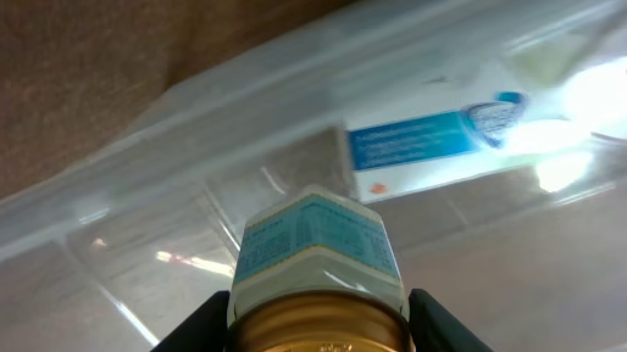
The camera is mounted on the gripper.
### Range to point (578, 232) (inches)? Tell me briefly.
It's about 7.4in away.

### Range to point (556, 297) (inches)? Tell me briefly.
It's about 8.3in away.

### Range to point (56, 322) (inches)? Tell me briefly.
It's about 8.1in away.

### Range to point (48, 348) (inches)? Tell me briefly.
It's about 8.5in away.

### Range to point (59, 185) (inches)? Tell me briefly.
It's about 6.6in away.

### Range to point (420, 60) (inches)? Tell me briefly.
It's about 4.4in away.

